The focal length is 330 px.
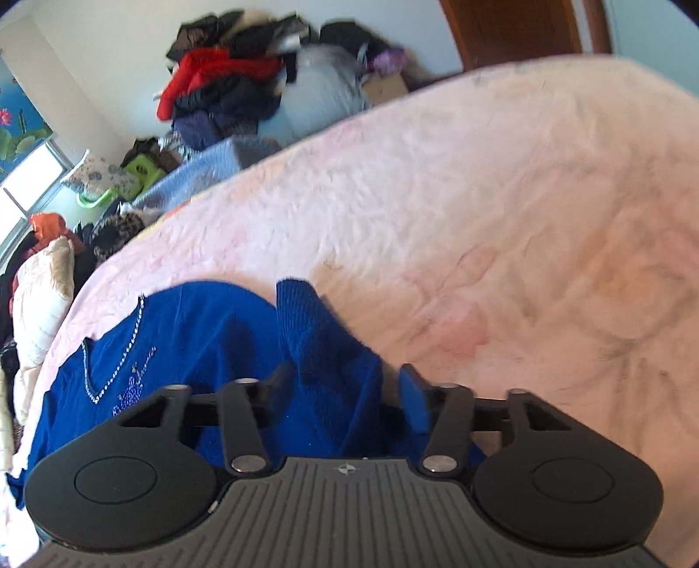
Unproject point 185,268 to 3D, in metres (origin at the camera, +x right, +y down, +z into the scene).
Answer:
(-0.198, -0.028, 0.370)

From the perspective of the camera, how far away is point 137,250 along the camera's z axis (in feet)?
1.728

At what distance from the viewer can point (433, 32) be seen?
4.773 ft

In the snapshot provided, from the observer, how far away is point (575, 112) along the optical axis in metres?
0.228

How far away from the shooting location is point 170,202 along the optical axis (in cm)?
72.8

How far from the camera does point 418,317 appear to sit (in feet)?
0.629

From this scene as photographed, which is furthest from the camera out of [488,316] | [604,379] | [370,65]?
[370,65]

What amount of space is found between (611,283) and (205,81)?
158.4cm

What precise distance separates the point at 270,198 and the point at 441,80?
6.080ft

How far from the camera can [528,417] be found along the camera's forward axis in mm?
76

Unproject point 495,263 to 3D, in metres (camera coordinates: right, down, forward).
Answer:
(0.094, -0.018, 0.188)

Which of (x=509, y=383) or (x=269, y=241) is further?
(x=269, y=241)

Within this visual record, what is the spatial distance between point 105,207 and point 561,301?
7.553 ft

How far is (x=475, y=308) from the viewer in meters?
0.177

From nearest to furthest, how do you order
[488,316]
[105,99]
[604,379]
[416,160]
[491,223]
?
[604,379]
[488,316]
[491,223]
[416,160]
[105,99]

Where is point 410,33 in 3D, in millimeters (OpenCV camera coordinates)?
(391, -1554, 1479)

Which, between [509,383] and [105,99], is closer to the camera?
[509,383]

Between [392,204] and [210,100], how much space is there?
1.381 metres

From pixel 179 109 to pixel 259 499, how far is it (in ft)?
5.667

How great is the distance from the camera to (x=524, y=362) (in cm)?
14.6

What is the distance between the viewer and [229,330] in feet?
0.800

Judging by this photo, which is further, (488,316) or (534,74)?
(534,74)

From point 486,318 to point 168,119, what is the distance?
189.6 cm
